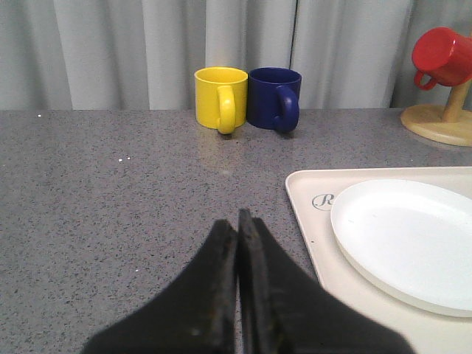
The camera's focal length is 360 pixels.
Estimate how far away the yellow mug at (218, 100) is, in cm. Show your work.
Physical span ≈ 8.3 cm
Edge pixels: (195, 100), (245, 100)
Span in pixels = 245 − 195 = 50 px
Distance = focal length × physical span ÷ span in pixels = 360 × 8.3 ÷ 50 = 59.8 cm
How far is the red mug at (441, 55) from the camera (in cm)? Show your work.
Physical span ≈ 8.1 cm
Edge pixels: (441, 27), (441, 84)
Span in pixels = 84 − 27 = 57 px
Distance = focal length × physical span ÷ span in pixels = 360 × 8.1 ÷ 57 = 51.2 cm
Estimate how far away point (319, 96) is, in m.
0.691
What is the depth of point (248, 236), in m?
0.105
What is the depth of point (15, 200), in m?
0.422
